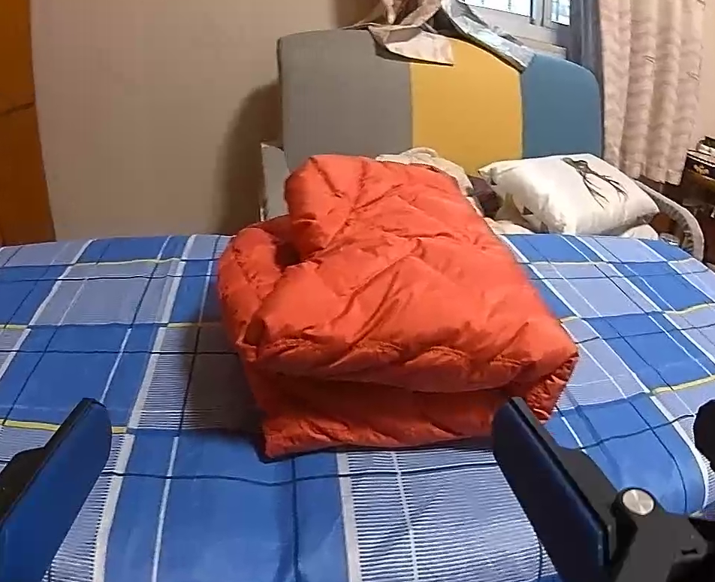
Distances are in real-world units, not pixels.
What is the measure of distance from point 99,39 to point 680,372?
182.4 cm

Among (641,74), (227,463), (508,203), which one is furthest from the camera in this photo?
(641,74)

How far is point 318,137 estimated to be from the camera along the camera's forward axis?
126.8 centimetres

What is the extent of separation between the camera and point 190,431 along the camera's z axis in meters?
0.349

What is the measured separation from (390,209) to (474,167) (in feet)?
3.562

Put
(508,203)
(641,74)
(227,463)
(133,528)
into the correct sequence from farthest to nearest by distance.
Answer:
(641,74), (508,203), (227,463), (133,528)

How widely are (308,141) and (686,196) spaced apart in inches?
71.07

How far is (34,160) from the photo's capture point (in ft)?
4.422

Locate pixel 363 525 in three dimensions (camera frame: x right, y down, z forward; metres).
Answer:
(0.008, 0.161, 0.292)

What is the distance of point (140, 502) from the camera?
28.1 cm

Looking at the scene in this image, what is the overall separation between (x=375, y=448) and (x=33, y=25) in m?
1.801

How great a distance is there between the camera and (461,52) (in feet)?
4.274

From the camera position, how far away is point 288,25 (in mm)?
1395

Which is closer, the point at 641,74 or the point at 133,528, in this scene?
the point at 133,528

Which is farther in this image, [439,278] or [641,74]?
[641,74]

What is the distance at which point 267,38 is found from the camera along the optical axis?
4.607ft

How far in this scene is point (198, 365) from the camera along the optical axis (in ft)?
1.405

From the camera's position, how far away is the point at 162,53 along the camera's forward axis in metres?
1.360

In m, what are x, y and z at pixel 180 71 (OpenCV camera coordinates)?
(-0.598, -0.766, 1.401)

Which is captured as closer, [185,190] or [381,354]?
[381,354]

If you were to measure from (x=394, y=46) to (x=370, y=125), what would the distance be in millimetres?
261

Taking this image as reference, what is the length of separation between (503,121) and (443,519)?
4.402 ft

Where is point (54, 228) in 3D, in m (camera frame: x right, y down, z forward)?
(-1.202, -0.244, 1.560)
